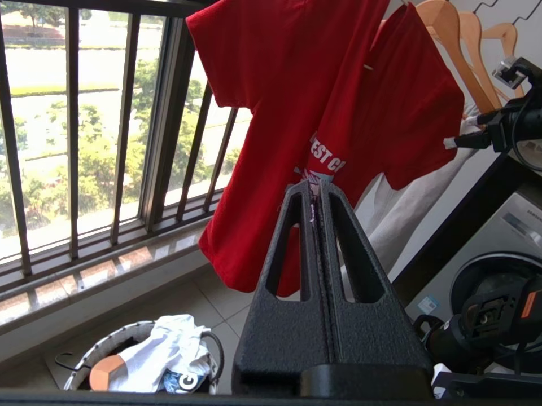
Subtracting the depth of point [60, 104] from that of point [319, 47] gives -0.8 feet.
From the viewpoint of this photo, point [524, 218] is 4.1 feet away.
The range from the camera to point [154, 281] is 4.3 feet.
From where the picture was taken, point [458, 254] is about 4.8 feet away.
